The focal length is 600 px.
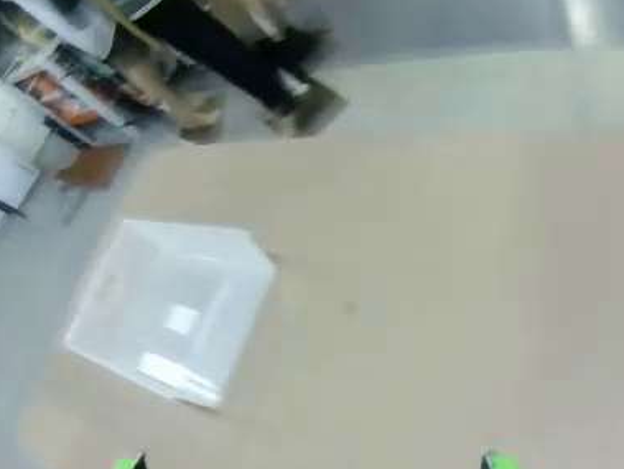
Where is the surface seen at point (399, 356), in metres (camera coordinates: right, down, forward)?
(0.086, 0.119, 0.576)

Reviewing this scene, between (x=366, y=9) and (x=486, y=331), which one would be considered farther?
(x=366, y=9)

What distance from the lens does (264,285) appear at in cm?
73.0

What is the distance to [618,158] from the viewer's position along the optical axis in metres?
0.54

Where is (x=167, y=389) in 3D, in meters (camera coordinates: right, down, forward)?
(-0.180, 0.189, 0.708)

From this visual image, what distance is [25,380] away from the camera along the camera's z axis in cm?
260.5

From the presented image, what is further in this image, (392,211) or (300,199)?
(300,199)

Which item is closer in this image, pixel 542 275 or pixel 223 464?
pixel 542 275

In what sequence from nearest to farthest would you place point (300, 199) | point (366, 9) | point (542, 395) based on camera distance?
1. point (542, 395)
2. point (300, 199)
3. point (366, 9)

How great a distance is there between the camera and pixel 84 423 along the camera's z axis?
0.81m

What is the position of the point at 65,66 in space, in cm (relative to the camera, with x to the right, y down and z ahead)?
(-120.6, -84.8, 271.4)

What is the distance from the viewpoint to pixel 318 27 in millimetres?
2645

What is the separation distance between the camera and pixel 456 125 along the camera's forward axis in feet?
6.12

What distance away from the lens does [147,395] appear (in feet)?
2.50

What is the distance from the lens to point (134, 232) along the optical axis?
2.870 ft

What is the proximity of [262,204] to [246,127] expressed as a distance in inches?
68.61

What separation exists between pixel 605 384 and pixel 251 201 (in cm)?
53.5

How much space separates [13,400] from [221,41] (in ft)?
6.36

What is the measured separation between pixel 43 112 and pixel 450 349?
3.40 meters

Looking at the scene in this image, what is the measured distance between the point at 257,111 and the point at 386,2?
28.82 inches

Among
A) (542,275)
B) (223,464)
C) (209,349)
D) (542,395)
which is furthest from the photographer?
(209,349)

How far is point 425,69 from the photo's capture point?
2.09m

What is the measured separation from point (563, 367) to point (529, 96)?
147.6 centimetres
